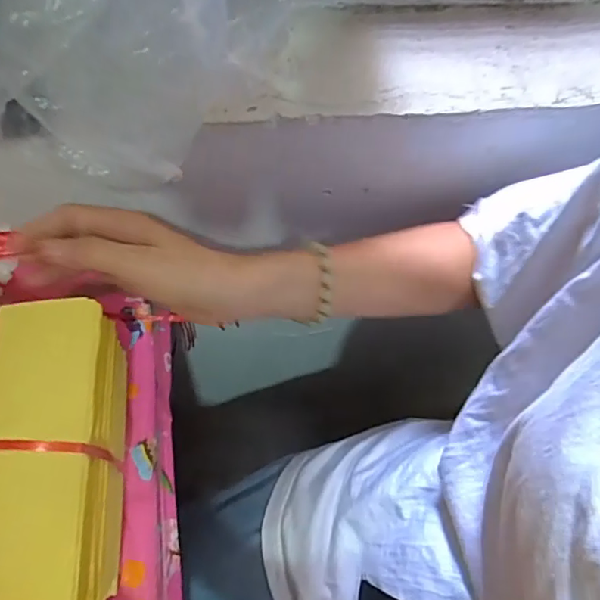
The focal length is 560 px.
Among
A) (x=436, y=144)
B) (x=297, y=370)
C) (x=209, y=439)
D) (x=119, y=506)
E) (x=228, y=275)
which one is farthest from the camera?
(x=209, y=439)

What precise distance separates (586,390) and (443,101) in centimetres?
22.7

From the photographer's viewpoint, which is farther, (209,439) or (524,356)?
(209,439)

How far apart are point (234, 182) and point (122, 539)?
0.878 feet

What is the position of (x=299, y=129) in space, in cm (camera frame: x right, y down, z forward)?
(-0.3, -11.7, 38.7)

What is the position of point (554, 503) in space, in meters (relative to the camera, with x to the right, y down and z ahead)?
(0.109, 0.089, 0.259)

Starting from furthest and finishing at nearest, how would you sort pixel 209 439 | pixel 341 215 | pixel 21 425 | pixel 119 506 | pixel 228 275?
pixel 209 439 > pixel 341 215 > pixel 119 506 > pixel 228 275 > pixel 21 425

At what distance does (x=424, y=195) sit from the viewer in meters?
0.479

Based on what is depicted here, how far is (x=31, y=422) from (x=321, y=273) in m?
0.198

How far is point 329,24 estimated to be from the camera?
16.37 inches

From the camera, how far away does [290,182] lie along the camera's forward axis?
439 millimetres

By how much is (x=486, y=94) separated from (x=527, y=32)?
0.217ft

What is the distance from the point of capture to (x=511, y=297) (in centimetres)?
39.2

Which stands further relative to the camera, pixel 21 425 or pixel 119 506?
pixel 119 506

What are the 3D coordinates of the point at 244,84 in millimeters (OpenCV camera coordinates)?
(-34, -125, 323)

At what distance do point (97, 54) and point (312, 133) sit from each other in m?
0.176

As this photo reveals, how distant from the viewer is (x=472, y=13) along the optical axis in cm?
43.6

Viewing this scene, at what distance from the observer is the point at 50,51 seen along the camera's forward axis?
0.754 ft

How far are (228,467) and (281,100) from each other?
2.839 feet

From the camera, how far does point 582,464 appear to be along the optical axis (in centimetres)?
25.2

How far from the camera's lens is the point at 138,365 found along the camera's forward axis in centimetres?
43.3

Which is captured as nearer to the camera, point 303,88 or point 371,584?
point 303,88

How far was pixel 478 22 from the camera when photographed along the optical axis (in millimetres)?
436
